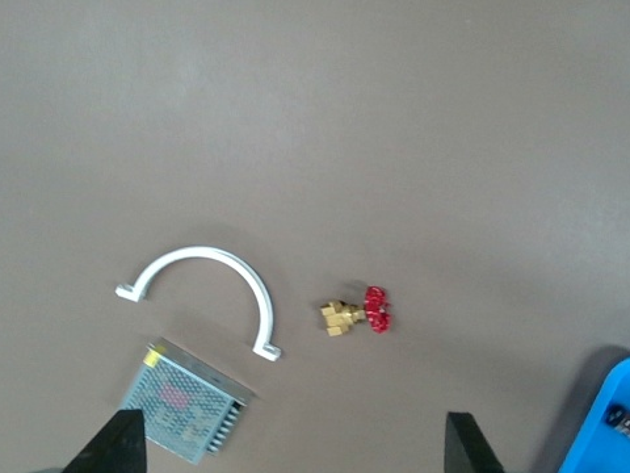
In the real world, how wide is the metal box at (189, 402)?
4.9 inches
